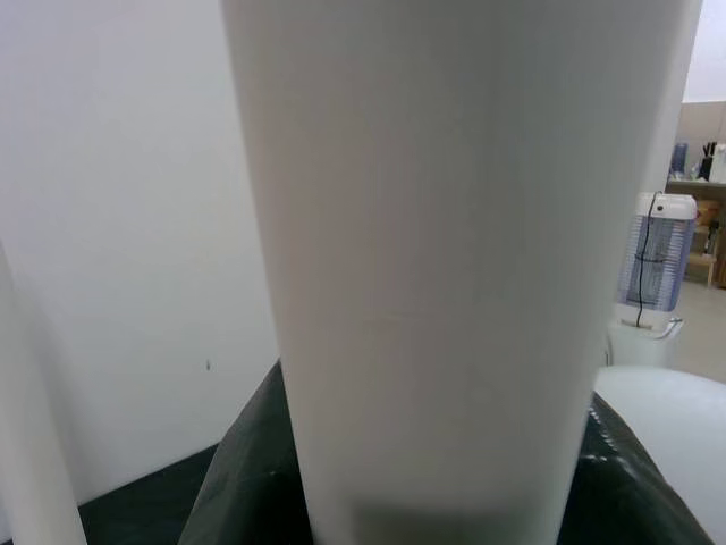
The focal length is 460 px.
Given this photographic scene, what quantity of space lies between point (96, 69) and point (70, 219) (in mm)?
137

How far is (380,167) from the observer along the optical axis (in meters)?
0.049

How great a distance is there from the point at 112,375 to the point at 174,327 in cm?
7.4

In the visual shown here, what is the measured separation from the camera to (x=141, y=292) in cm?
47.5

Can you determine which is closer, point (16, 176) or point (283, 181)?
point (283, 181)

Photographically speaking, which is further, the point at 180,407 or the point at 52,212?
the point at 180,407

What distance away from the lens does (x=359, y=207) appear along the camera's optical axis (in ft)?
0.167

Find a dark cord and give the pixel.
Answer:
(642, 257)

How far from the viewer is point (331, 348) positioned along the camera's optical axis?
0.193ft

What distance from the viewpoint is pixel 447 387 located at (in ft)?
0.188

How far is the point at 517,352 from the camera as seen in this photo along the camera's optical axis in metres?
0.056

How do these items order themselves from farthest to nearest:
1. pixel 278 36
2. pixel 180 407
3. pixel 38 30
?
pixel 180 407 > pixel 38 30 > pixel 278 36

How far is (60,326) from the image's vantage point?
1.417 ft

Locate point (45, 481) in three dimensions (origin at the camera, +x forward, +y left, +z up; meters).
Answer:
(0.296, 0.204, -0.133)

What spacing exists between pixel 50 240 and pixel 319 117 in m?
0.459

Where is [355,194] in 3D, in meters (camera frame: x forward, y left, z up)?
(0.050, 0.001, 0.009)

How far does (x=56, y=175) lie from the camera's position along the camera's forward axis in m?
0.408
